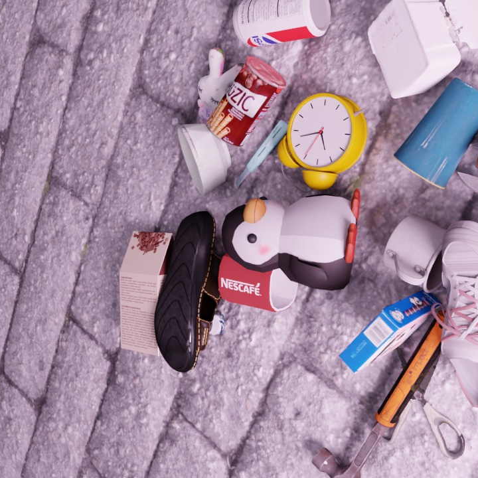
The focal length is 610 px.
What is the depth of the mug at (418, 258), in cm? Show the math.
Opposite edges: (414, 215), (414, 285)
True span ≈ 8.9 cm
Apparent span = 285 - 215 = 70 px
Distance = focal length × true span / apparent span = 610 × 8.9 / 70 = 77.6 cm
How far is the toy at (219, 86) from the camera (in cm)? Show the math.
Opposite edges: (237, 64), (201, 122)
True span ≈ 11.0 cm
Apparent span = √((237 - 201)² + (122 - 64)²) = 68 px
Distance = focal length × true span / apparent span = 610 × 11.0 / 68 = 98.7 cm
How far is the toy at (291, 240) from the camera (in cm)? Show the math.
Opposite edges: (221, 240), (356, 240)
True span ≈ 18.6 cm
Apparent span = 356 - 221 = 135 px
Distance = focal length × true span / apparent span = 610 × 18.6 / 135 = 84.0 cm
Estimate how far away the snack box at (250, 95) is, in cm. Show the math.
Opposite edges: (270, 65), (222, 140)
True span ≈ 13.6 cm
Apparent span = √((270 - 222)² + (140 - 65)²) = 89 px
Distance = focal length × true span / apparent span = 610 × 13.6 / 89 = 93.2 cm
